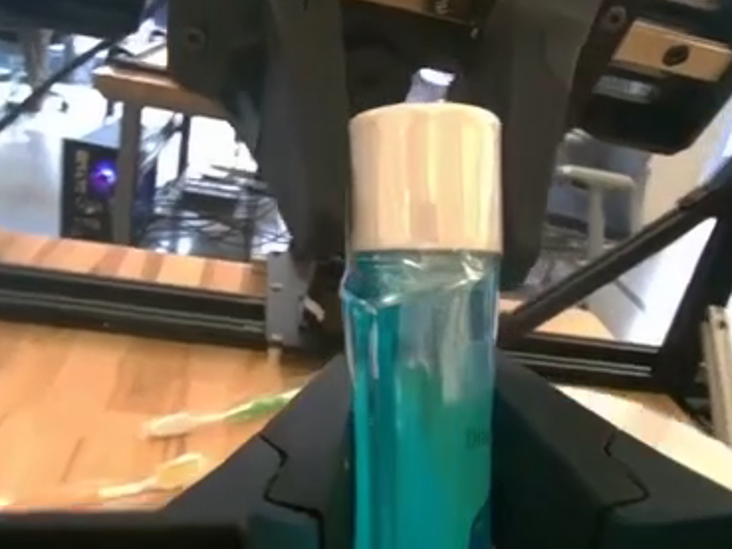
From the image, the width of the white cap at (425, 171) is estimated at 0.8 inches.
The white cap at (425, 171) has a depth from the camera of 3.3 inches.
